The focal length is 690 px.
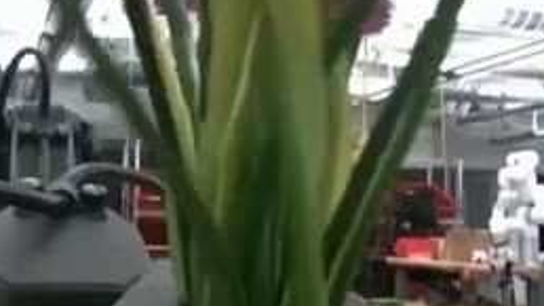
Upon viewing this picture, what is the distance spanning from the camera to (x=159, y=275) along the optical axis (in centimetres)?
9.5

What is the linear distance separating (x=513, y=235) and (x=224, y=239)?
3744 mm

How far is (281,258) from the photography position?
3.15 inches

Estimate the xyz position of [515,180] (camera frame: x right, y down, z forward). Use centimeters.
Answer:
(119.7, 14.1, 364.3)

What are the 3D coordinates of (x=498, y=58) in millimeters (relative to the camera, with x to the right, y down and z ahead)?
(1633, -696, 5350)

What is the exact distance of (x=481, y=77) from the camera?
5374mm

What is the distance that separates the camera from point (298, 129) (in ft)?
0.249

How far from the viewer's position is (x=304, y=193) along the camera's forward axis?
0.077 m

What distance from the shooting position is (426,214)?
16.044 feet

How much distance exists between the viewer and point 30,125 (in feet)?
1.458

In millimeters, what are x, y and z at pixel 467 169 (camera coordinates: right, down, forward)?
(1394, 127, 5267)

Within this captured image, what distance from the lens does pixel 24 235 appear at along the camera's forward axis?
0.745 ft

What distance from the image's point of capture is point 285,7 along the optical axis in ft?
0.236

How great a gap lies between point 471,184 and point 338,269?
5.357m

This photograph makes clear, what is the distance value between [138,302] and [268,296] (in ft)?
0.056
